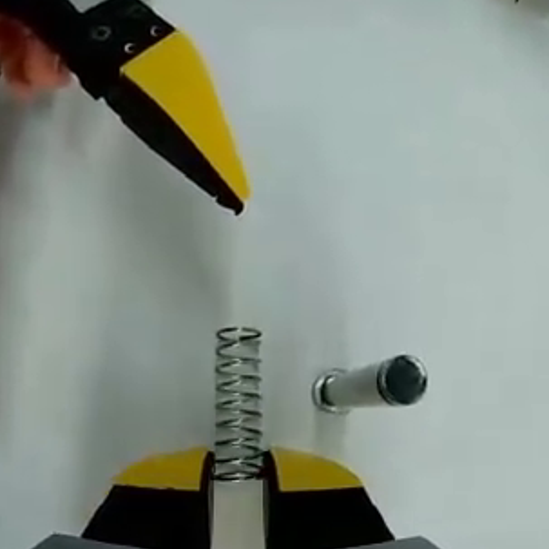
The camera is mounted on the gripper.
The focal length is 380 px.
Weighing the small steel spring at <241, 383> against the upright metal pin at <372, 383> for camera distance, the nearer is the upright metal pin.
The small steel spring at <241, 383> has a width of 1.6 cm.
